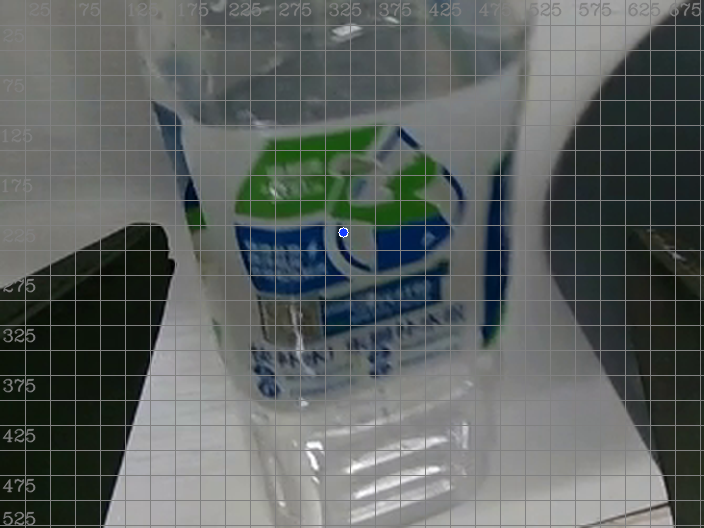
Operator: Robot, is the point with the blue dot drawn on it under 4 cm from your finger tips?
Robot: yes
